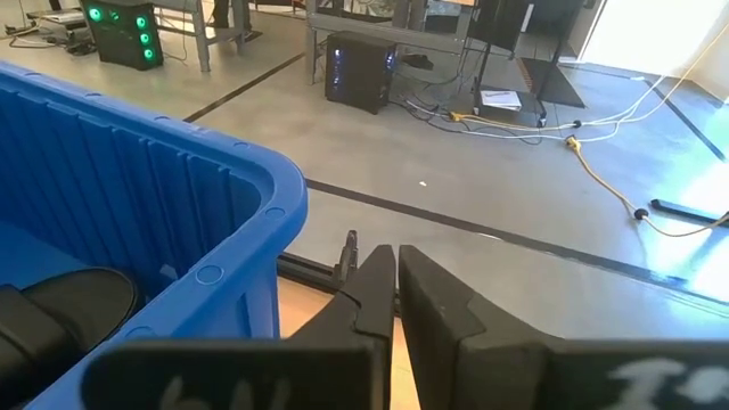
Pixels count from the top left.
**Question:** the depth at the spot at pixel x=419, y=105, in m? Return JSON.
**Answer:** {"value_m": 2.990}

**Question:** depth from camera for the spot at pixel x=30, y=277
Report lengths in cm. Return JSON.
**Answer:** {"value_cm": 37.3}

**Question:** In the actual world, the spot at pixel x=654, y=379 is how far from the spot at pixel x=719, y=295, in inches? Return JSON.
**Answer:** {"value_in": 92.5}

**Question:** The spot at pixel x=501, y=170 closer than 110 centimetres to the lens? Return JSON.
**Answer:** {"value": false}

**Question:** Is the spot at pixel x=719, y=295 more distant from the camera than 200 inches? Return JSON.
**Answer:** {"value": false}

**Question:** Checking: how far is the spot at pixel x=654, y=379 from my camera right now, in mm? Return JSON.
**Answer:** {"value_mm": 34}

